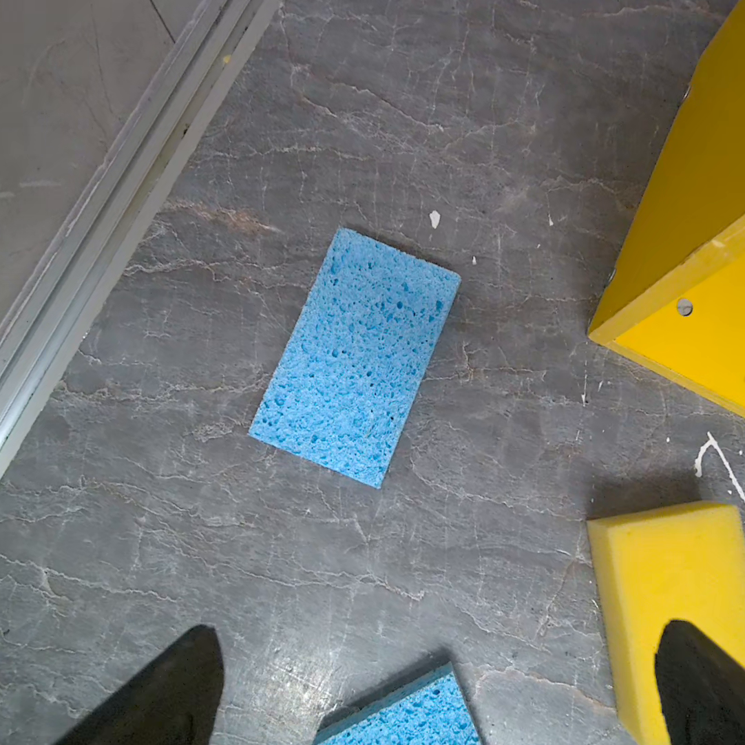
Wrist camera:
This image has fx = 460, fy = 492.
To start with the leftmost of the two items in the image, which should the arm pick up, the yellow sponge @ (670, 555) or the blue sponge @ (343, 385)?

the blue sponge

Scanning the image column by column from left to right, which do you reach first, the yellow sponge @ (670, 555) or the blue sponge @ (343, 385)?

the blue sponge

